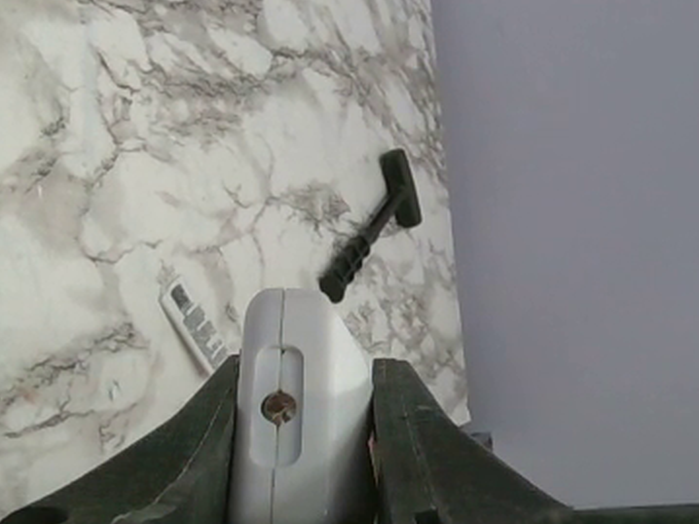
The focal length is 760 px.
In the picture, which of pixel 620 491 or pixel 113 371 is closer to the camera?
pixel 113 371

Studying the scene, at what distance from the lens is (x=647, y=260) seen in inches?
32.63

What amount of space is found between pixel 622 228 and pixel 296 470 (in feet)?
2.63

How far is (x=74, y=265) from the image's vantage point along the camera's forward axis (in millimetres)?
331

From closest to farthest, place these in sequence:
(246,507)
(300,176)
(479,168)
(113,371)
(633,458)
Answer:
1. (246,507)
2. (113,371)
3. (300,176)
4. (633,458)
5. (479,168)

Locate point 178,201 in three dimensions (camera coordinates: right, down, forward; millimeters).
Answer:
(-91, -32, 406)

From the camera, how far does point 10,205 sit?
304mm

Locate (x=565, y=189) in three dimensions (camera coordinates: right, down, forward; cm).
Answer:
(24.6, -8.2, 86.9)

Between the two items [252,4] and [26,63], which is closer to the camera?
[26,63]

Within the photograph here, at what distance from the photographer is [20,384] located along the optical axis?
29.7 centimetres

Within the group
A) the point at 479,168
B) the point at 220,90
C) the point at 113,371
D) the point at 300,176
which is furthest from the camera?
the point at 479,168

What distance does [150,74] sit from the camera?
0.40 metres

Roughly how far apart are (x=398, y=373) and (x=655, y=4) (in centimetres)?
84.0

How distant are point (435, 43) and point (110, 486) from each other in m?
0.92

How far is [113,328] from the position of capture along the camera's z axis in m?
0.35

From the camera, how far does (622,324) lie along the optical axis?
0.83 metres

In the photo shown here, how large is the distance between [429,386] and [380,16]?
1.193 ft

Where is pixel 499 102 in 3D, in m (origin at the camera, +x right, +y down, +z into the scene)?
(0.178, -0.189, 0.906)

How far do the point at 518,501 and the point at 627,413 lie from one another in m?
0.81

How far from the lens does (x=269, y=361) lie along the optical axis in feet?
0.37

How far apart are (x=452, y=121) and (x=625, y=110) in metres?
0.20

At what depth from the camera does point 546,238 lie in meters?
0.88

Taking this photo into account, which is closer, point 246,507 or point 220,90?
point 246,507
